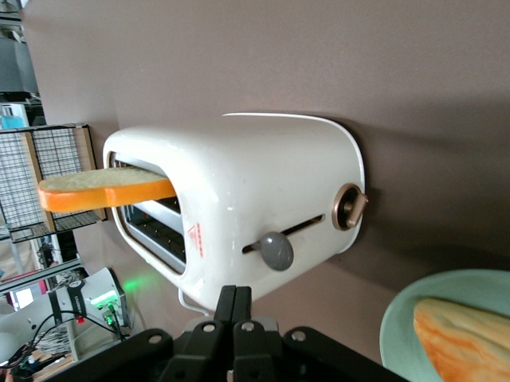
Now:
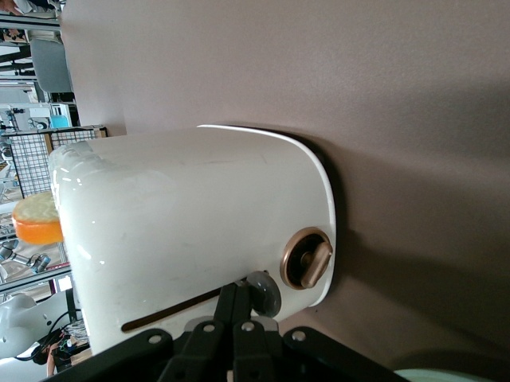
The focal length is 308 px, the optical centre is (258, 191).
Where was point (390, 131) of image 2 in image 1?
[406, 110]
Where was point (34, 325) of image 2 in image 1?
[19, 329]
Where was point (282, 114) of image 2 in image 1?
[309, 102]
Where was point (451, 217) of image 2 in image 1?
[453, 167]
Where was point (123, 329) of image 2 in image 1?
[243, 252]
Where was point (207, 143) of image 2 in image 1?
[261, 123]
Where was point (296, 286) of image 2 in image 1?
[341, 227]
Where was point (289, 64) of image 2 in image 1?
[317, 60]
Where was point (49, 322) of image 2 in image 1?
[33, 326]
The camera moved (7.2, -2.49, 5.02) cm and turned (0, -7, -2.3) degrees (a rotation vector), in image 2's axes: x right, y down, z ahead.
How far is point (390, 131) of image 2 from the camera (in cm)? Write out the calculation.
In image 1: (406, 110)
Lens distortion: small
Without the rotation = (406, 110) rotated by (0, 7, 2.3) degrees = (459, 111)
Parallax in x = 459 - 390 = 69 px
Pixels from centre = 459 - 258 = 201 px
Depth = (focal length * move right - pixels from centre * move ahead) / parallax = (308 * 7.2 - 201 * 5.02) / 69 = (2217.6 - 1009.02) / 69 = 1208.58 / 69 = 17.5 cm
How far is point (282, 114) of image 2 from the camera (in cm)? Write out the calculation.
In image 1: (309, 102)
Lens distortion: small
Without the rotation = (309, 102) rotated by (0, 7, 2.3) degrees = (352, 102)
Parallax in x = 352 - 282 = 70 px
Pixels from centre = 352 - 258 = 94 px
Depth = (focal length * move right - pixels from centre * move ahead) / parallax = (308 * 7.2 - 94 * 5.02) / 70 = (2217.6 - 471.88) / 70 = 1745.72 / 70 = 24.9 cm
